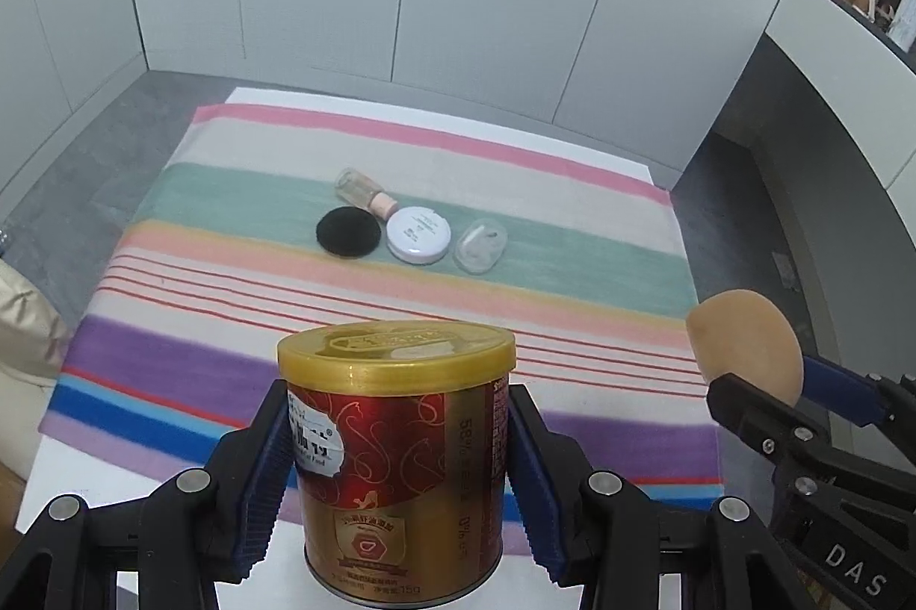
Q1. gripper aperture needed for the white round compact located at [418, 233]?
(a) 0.115 m
(b) 0.237 m
(c) 0.056 m
(d) 0.489 m
A1. (c) 0.056 m

Q2. Identify whichever of the red-and-gold can located at [397, 408] and the striped cloth located at [218, 266] lies farther from the camera.
(a) the striped cloth
(b) the red-and-gold can
A2. (a) the striped cloth

Q3. Quick one: depth of the white round compact located at [418, 233]?
(a) 0.202 m
(b) 0.394 m
(c) 0.771 m
(d) 1.508 m
A3. (b) 0.394 m

